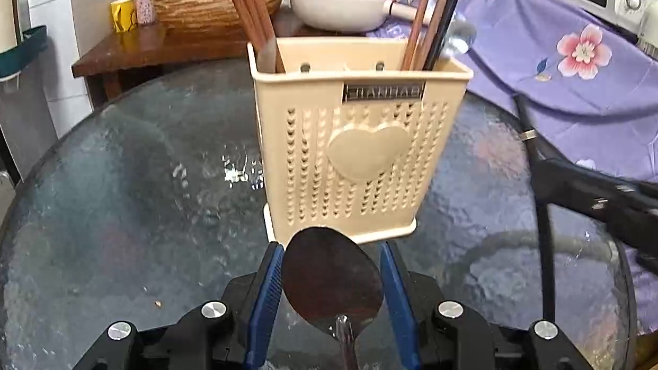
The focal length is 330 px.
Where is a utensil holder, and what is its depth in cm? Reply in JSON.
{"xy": [351, 137], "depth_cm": 20.0}
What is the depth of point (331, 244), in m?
0.140
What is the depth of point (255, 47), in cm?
20.1
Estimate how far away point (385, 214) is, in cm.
26.5
